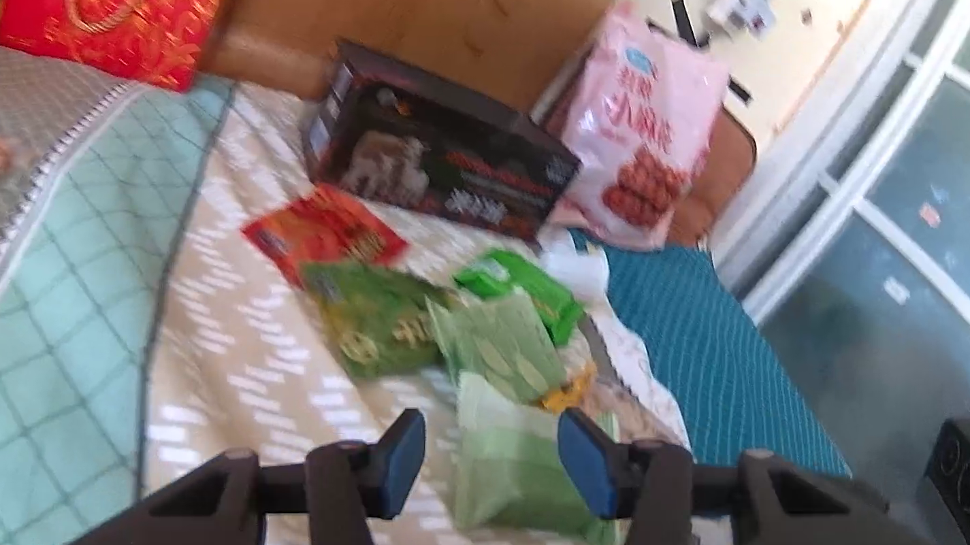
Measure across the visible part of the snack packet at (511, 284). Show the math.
Physical size ≈ 7.7 cm
Endpoints: (475, 261), (576, 324)
Apparent size = sqrt((576 - 475)^2 + (324 - 261)^2) = 119 px
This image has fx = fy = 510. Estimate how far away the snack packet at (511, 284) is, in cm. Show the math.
Distance = focal length * physical size / apparent size = 510 * 7.7 / 119 = 33.0 cm
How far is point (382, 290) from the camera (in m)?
0.26
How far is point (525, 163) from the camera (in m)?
0.38
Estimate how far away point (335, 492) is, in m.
0.08
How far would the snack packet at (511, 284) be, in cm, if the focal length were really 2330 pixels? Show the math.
Distance = focal length * physical size / apparent size = 2330 * 7.7 / 119 = 150.8 cm
